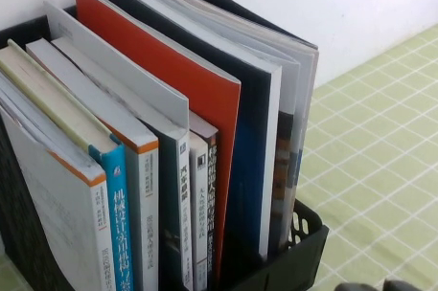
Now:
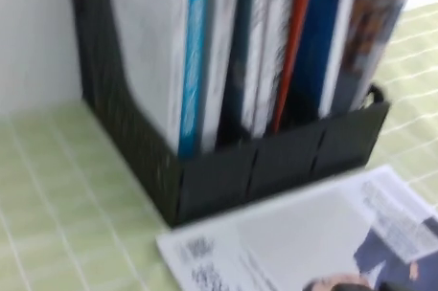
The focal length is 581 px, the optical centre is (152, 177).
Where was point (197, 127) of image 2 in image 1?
out of view
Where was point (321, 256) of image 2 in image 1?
out of view
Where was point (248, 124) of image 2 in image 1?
[190, 285]
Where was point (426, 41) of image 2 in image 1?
[340, 129]
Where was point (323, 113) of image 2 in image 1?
[263, 255]
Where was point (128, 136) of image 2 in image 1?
out of view
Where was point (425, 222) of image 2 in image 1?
out of view
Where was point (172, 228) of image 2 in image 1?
out of view
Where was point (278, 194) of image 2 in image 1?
out of view
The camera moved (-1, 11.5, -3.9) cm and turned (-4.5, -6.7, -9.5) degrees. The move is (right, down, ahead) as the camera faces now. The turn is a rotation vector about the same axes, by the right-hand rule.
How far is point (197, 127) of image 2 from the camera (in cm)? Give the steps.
In image 1: out of view, so can't triangulate
Estimated depth: about 54.9 cm
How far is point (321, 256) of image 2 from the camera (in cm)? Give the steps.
In image 1: out of view, so can't triangulate
Estimated depth: about 55.6 cm
